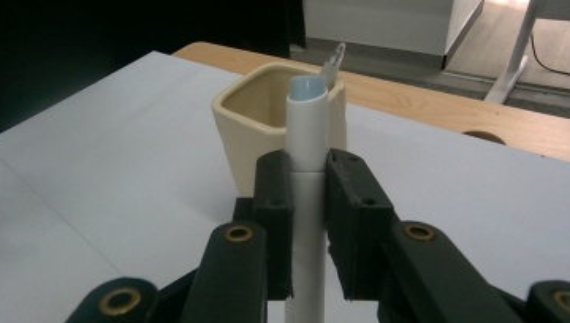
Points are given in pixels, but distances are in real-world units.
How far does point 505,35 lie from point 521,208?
1912 millimetres

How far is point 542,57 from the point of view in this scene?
1607 millimetres

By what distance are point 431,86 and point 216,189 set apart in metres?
1.456

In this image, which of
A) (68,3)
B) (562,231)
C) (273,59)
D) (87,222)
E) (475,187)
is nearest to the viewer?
(562,231)

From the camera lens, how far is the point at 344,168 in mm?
90

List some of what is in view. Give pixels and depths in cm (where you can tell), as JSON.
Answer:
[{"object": "pen", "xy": [306, 140], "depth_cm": 9.4}, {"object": "cup", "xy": [258, 132], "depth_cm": 22.3}, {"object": "stick", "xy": [331, 60]}]

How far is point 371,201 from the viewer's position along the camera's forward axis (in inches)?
2.99

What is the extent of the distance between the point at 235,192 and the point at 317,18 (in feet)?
5.663

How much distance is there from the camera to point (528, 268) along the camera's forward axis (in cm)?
24.2

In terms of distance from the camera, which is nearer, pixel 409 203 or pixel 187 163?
pixel 409 203

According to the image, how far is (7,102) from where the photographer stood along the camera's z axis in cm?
96.4

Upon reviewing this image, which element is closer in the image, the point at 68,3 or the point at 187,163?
the point at 187,163

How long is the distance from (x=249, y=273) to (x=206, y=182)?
0.974 ft

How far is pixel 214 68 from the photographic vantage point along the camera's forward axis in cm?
53.7

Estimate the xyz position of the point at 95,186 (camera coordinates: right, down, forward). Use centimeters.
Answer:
(-20.5, 2.7, 36.6)

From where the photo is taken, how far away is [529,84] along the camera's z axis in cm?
147.1

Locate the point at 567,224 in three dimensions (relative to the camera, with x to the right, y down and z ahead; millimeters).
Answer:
(213, 47, 263)

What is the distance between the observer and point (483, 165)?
0.316 m
